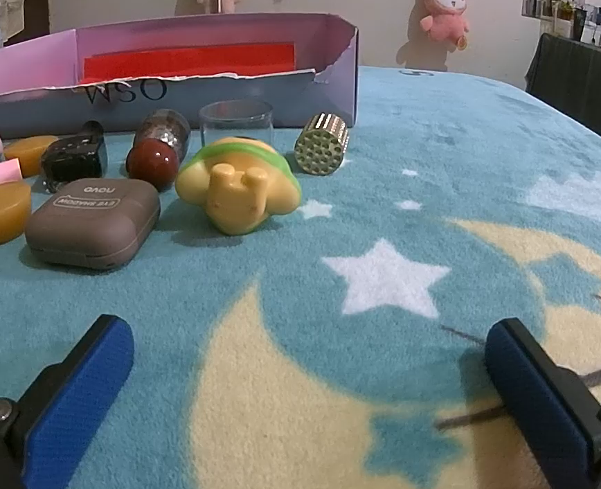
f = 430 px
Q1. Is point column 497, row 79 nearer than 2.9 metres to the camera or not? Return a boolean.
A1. true

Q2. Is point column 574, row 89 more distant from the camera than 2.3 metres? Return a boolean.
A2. false

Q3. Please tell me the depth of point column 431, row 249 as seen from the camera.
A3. Close to 15.7 centimetres.

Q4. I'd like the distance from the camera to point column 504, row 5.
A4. Around 120.9 centimetres.

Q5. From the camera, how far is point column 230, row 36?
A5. I'd say 43.2 centimetres.

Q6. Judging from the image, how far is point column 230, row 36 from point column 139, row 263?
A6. Around 37.2 centimetres, point to point.

